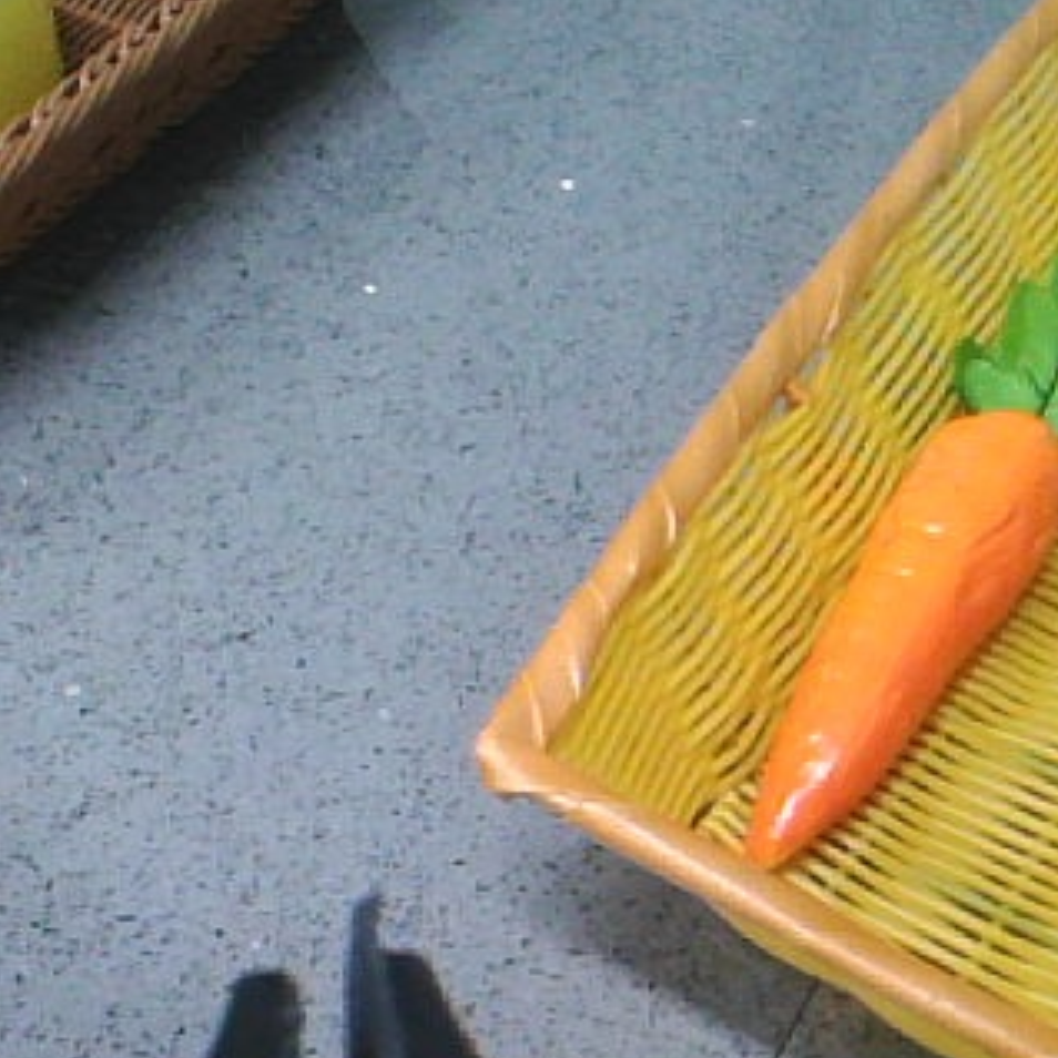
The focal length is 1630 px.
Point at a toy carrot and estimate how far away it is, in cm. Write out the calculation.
Pixel: (963, 533)
Endpoints: (881, 505), (1026, 588)
Size in pixels = sqrt((1026 - 881)^2 + (588 - 505)^2) = 167 px
Real size ≈ 3.8 cm
Depth = focal length * real size / size in pixels = 1630 * 3.8 / 167 = 37.1 cm
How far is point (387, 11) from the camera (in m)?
0.620
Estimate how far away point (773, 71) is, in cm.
58.6
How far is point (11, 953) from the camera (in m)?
0.371
